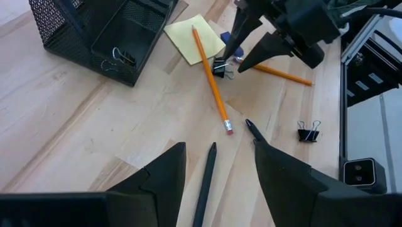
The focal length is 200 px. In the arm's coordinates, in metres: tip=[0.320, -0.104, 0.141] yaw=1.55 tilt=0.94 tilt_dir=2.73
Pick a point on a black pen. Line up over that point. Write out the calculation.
Black pen: at (205, 183)
Spot straight below the gripper: (153, 186)
Error right in the picture ≈ 0.058 m
Error up in the picture ≈ 0.008 m
Picture right, in the arm's axes = (cos(yaw), sin(yaw)) = (cos(1.55), sin(1.55)) = (0.021, 1.000)
Picture up, in the arm's axes = (-sin(yaw), cos(yaw)) = (-1.000, 0.021)
Move = error right * picture right + error up * picture up = 0.058 * (0.021, 1.000) + 0.008 * (-1.000, 0.021) = (-0.007, 0.058) m
New position = tip + move = (0.320, -0.104) + (-0.007, 0.058) = (0.313, -0.046) m
Length of the move = sqrt((-0.007)^2 + 0.058^2) = 0.058 m
Lined up to begin with (within 0.02 m)? 0.058 >= 0.02, so no
